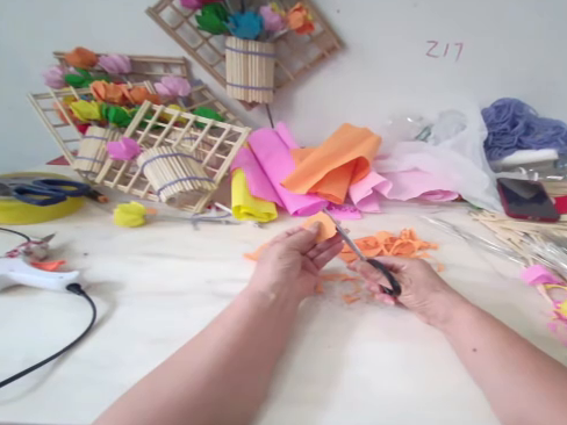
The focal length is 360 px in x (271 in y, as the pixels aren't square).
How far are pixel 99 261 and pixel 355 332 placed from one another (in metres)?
0.327

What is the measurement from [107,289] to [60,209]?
0.252 m

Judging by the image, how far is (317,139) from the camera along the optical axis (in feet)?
2.490

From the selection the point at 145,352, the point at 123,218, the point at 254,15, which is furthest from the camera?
the point at 254,15

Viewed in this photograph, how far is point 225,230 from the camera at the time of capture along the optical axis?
534 mm

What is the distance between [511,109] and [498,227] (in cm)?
29.4

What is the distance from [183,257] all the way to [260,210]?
14.1cm

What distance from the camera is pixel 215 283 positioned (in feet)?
1.367

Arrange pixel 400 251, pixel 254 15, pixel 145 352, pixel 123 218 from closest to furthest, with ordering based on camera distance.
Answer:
pixel 145 352, pixel 400 251, pixel 123 218, pixel 254 15

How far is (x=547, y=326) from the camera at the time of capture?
1.017 ft

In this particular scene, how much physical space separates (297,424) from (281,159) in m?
0.532

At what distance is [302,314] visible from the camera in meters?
0.359

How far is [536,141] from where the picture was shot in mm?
627

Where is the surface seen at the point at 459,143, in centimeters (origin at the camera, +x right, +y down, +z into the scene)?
(30.1, -15.5, 62.2)

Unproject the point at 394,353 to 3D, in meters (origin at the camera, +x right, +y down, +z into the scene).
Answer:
(0.099, 0.168, 0.295)

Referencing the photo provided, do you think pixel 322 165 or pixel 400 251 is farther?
pixel 322 165

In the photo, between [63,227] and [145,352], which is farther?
[63,227]

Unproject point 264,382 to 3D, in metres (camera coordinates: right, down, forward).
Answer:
(-0.016, 0.170, 0.256)

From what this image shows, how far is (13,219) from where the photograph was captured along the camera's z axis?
570mm

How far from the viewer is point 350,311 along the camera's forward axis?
0.356m

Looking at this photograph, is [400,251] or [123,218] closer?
[400,251]

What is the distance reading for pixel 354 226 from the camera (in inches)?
21.54

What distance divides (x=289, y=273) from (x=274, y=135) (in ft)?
1.470
